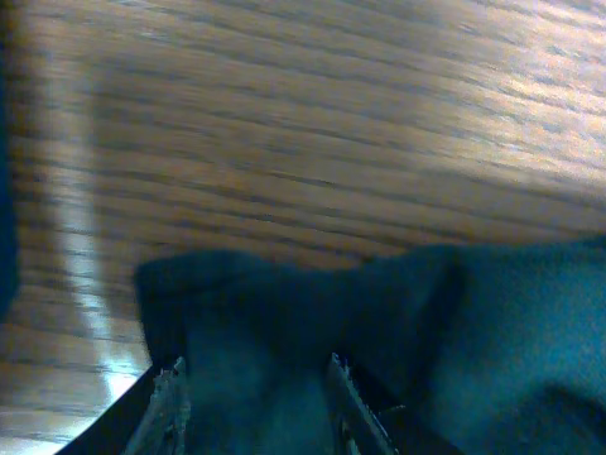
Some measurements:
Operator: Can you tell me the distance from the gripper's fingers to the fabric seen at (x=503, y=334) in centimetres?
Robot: 6.3cm.
